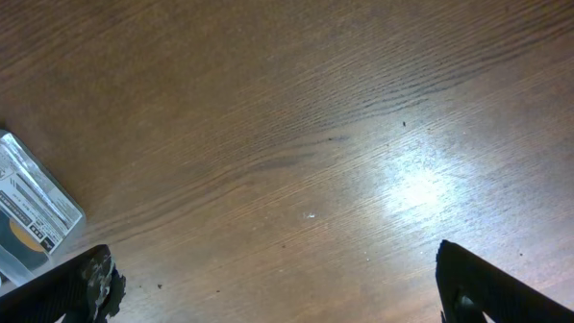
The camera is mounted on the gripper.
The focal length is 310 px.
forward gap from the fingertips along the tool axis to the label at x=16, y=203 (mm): 115
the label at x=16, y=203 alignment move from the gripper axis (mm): left 181 and down 59
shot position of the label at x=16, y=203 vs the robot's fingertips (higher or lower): higher
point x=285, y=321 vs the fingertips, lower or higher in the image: lower
